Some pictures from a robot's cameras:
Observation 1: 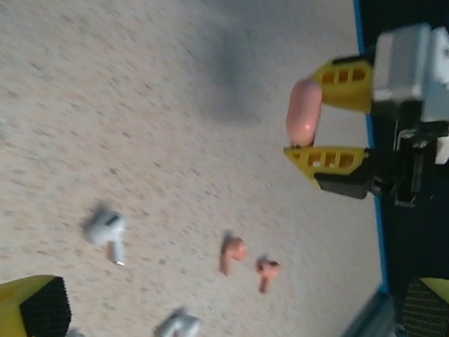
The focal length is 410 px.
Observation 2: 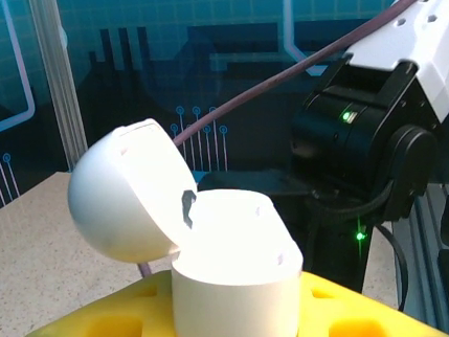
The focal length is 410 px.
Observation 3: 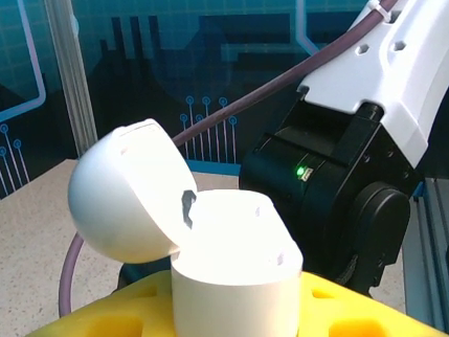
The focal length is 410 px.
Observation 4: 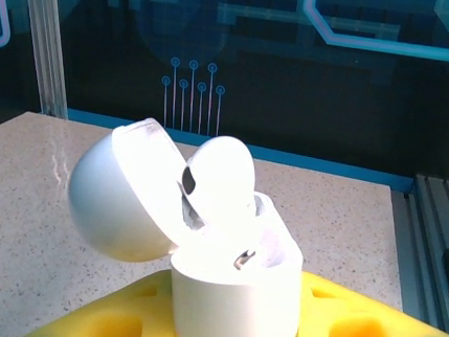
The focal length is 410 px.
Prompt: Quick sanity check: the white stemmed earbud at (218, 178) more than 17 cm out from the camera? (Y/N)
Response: N

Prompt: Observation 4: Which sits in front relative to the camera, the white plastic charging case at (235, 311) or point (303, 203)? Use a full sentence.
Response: In the depth comparison of the white plastic charging case at (235, 311) and point (303, 203), the closer one is the white plastic charging case at (235, 311).

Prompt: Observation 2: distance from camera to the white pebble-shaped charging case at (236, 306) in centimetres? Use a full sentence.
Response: The estimated depth of the white pebble-shaped charging case at (236, 306) from the camera is 5.7 cm.

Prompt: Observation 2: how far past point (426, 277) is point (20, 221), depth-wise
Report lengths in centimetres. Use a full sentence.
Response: Behind point (426, 277), at a greater camera distance, sits point (20, 221), by 20.3 cm.

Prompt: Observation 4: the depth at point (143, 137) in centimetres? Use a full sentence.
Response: The estimated depth of point (143, 137) from the camera is 7.9 cm.

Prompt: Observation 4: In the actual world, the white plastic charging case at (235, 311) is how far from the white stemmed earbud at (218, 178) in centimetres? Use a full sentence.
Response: The white stemmed earbud at (218, 178) lies at a distance from the white plastic charging case at (235, 311) of about 2.7 cm.

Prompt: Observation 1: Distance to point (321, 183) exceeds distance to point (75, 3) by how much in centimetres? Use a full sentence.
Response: The depth offset of point (321, 183) relative to point (75, 3) is 4.5 cm.

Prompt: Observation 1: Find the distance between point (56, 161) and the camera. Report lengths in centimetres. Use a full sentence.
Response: Relative to the camera, point (56, 161) sits at a depth of 22.2 cm.

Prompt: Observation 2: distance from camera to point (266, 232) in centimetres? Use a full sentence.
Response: Relative to the camera, point (266, 232) sits at a depth of 6.9 cm.

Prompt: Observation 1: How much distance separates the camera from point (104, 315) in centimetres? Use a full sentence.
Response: The photo places point (104, 315) at a depth of 24.3 cm.

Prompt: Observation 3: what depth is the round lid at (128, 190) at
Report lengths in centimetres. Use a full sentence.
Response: Looking through the camera, the round lid at (128, 190) is about 6.3 cm away.

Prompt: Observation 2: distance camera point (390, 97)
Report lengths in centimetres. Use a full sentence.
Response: Point (390, 97) sits 22.2 cm from the camera.

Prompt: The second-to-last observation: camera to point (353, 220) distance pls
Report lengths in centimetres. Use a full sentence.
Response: The range from the camera to point (353, 220) is 18.1 cm.

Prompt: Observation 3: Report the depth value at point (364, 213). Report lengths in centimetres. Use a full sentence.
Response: Relative to the camera, point (364, 213) sits at a depth of 17.8 cm.

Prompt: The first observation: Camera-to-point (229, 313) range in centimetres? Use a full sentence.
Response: Along the camera's viewing axis, point (229, 313) is 34.5 cm out.

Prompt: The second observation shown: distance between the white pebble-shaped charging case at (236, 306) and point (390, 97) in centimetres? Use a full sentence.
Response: From the white pebble-shaped charging case at (236, 306) to point (390, 97) it is 19.7 cm.

